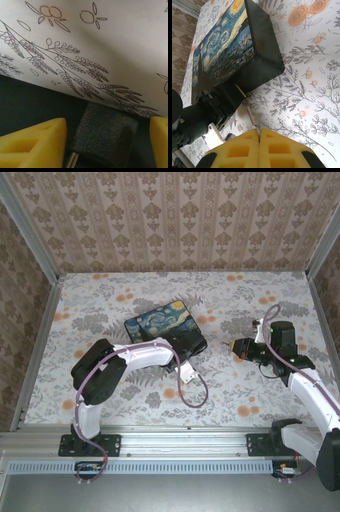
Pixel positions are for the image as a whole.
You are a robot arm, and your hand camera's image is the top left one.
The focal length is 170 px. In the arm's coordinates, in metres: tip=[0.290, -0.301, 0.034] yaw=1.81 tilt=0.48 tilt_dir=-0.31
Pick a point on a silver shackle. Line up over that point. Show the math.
Silver shackle: pixel (71, 161)
Going straight down, the gripper lands at: (116, 95)
Offset right in the image ≈ -0.016 m
Offset up in the image ≈ -0.015 m
Image right, in the arm's axes = (cos(yaw), sin(yaw)) = (cos(1.81), sin(1.81)) = (-0.237, 0.972)
Image up, in the arm's axes = (-sin(yaw), cos(yaw)) = (-0.972, -0.237)
Move = offset right * image right + offset up * image up = -0.016 * (-0.237, 0.972) + (-0.015) * (-0.972, -0.237) = (0.018, -0.012) m
Goal = tip + move = (0.290, -0.301) + (0.018, -0.012) = (0.308, -0.313) m
Distance to move = sqrt(0.018^2 + (-0.012)^2) = 0.022 m
Lined up to begin with (within 0.02 m)? 0.022 >= 0.02, so no
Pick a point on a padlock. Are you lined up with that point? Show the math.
Padlock: pixel (104, 134)
Going straight down, the gripper lands at: (116, 95)
Offset right in the image ≈ -0.002 m
Offset up in the image ≈ -0.009 m
Image right, in the arm's axes = (cos(yaw), sin(yaw)) = (cos(1.81), sin(1.81)) = (-0.237, 0.972)
Image up, in the arm's axes = (-sin(yaw), cos(yaw)) = (-0.972, -0.237)
Move = offset right * image right + offset up * image up = -0.002 * (-0.237, 0.972) + (-0.009) * (-0.972, -0.237) = (0.009, 0.000) m
Goal = tip + move = (0.290, -0.301) + (0.009, 0.000) = (0.299, -0.301) m
Distance to move = sqrt(0.009^2 + 0.000^2) = 0.009 m
Lined up (within 0.02 m)? 0.009 < 0.02, so yes
